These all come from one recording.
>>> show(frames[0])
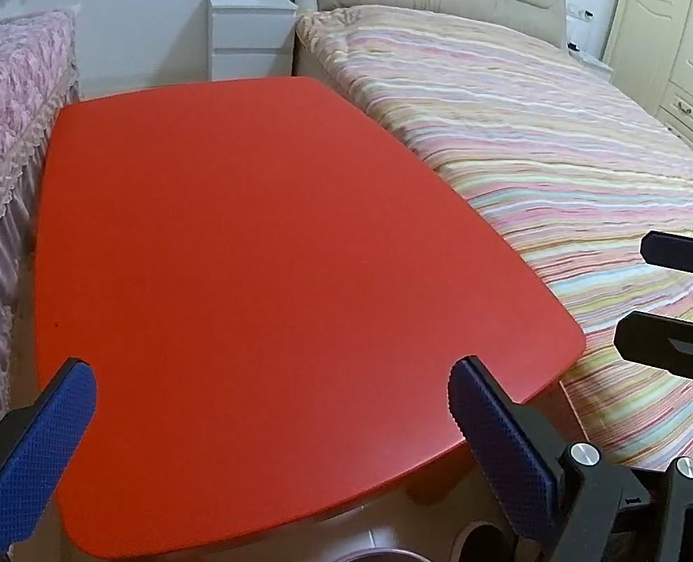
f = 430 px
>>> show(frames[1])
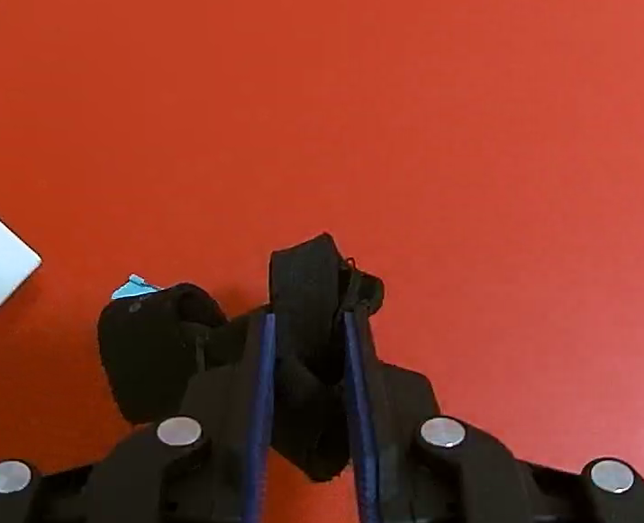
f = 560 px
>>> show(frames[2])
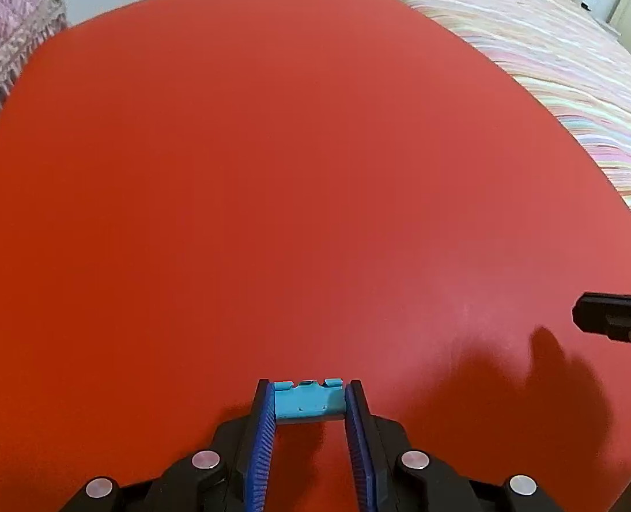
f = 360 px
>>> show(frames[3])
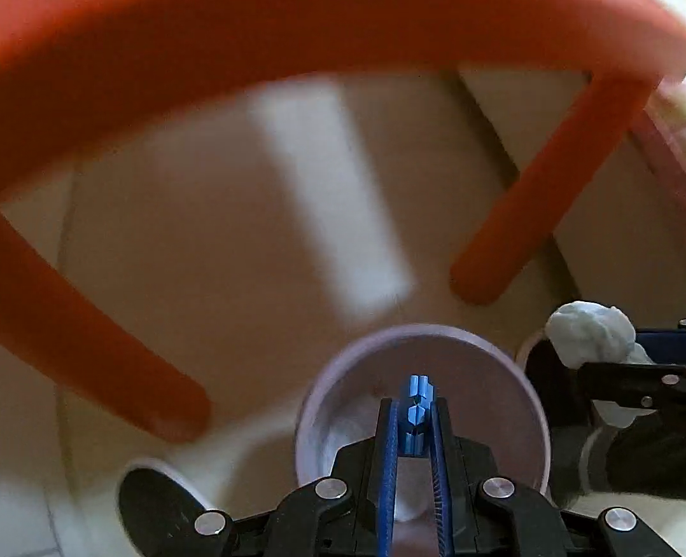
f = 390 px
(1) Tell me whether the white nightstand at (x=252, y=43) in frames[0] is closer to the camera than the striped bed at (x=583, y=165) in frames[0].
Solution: no
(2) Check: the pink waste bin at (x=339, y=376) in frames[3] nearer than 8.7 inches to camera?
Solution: no
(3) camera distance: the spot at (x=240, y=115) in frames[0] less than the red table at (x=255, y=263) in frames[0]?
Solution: no
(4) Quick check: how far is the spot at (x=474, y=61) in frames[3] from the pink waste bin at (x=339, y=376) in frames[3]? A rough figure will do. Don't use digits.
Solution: ten inches
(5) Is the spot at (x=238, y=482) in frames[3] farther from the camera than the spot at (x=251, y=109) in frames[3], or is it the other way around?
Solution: the spot at (x=251, y=109) in frames[3]
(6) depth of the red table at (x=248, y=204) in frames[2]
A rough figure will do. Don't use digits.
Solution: seven inches
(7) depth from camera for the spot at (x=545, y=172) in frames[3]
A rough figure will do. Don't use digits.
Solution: fourteen inches
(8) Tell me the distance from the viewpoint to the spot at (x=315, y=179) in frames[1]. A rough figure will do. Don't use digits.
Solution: nine inches
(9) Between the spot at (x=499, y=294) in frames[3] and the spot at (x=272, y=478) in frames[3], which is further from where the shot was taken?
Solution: the spot at (x=499, y=294) in frames[3]
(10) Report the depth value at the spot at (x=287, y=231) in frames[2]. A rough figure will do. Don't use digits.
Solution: seven inches
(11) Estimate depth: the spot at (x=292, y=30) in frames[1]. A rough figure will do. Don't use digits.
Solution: ten inches
